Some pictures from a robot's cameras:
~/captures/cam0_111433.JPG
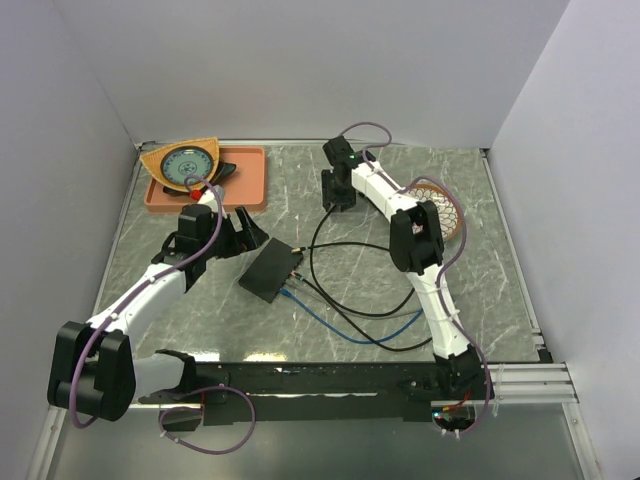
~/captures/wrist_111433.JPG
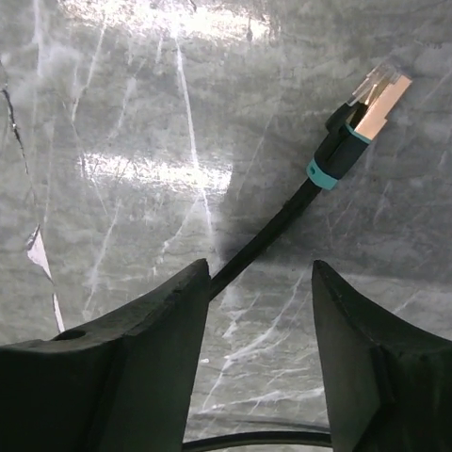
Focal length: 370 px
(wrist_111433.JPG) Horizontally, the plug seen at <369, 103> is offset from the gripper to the right.
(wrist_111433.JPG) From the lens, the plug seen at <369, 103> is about 11 centimetres away.
